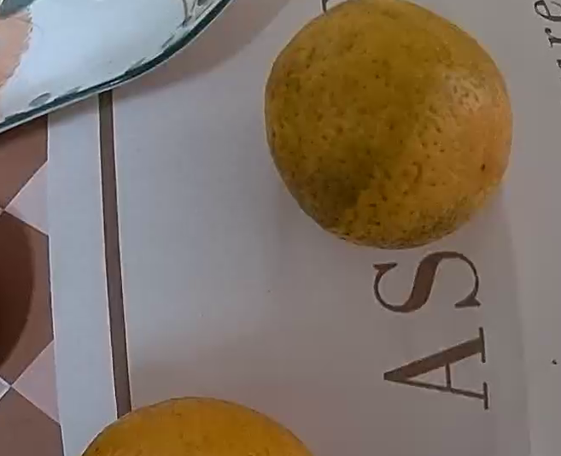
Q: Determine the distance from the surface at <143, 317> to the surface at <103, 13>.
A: 10.6 cm
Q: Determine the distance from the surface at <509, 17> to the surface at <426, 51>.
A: 8.3 cm
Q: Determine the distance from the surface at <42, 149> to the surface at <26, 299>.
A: 5.2 cm
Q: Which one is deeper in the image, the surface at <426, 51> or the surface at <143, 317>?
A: The surface at <143, 317>
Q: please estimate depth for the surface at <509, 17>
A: 15.4 cm
